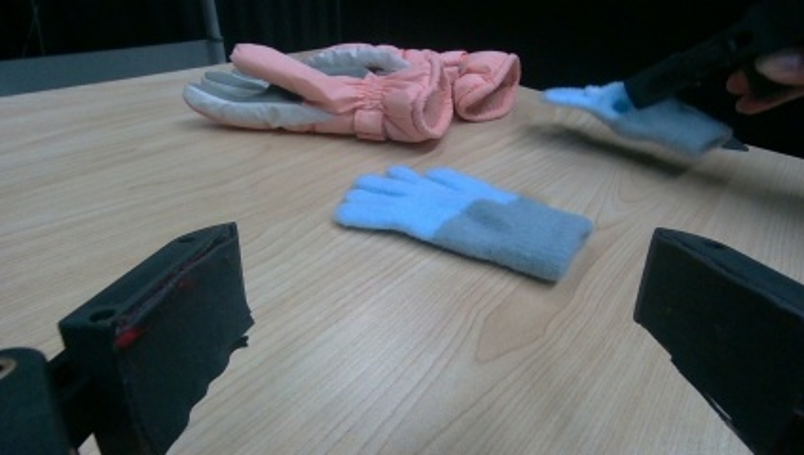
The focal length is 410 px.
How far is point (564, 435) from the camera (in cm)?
13.6
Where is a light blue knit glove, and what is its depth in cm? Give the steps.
Position in the image: (438, 205)
Opposite edges: (353, 185), (580, 246)
Span in pixels = √((580 - 353)² + (246 - 185)²) = 235 px
True span ≈ 13.3 cm
Distance from the camera = focal length × true span / span in pixels = 410 × 13.3 / 235 = 23.2 cm
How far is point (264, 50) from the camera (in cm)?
31.5
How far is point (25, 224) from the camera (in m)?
0.215
